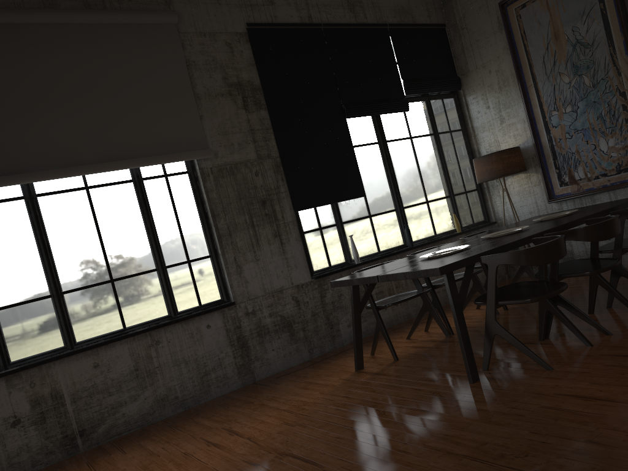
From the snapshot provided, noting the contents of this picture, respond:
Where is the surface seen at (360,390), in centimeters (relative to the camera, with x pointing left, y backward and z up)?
(-43, -508, -129)

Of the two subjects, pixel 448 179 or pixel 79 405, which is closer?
pixel 79 405

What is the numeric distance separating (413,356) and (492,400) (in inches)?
71.4

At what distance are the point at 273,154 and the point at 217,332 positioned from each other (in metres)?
2.37

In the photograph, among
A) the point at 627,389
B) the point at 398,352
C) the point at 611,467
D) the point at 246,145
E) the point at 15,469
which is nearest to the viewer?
the point at 611,467

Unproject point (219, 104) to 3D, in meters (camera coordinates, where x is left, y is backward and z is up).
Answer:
(1.17, -6.70, 1.83)

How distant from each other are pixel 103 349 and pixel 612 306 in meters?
5.36

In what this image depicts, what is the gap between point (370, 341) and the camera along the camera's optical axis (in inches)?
281

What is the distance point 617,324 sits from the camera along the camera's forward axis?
5.06 m

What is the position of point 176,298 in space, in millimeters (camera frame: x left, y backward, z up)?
(1578, -6231, -520)

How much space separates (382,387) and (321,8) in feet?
17.9

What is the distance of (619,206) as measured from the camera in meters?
6.01

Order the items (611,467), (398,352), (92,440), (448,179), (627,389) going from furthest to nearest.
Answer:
(448,179) > (398,352) > (92,440) > (627,389) > (611,467)

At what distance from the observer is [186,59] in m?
6.53

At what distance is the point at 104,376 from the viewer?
563 centimetres

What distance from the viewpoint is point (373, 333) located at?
754cm

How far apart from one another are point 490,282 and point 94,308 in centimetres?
400

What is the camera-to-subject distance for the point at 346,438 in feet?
13.1

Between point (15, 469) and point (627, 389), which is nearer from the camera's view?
point (627, 389)

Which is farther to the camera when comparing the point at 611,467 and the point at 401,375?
the point at 401,375

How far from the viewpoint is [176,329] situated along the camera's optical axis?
609cm

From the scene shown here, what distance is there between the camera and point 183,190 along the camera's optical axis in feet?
21.1

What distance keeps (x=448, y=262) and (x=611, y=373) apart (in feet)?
4.78
